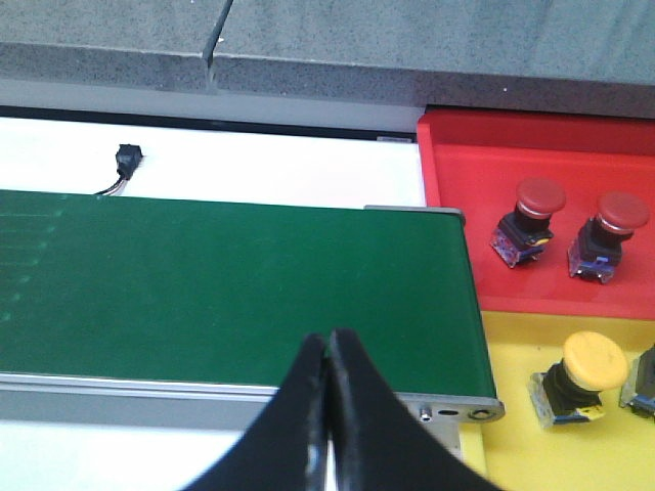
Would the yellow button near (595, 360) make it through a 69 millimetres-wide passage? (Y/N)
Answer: Y.
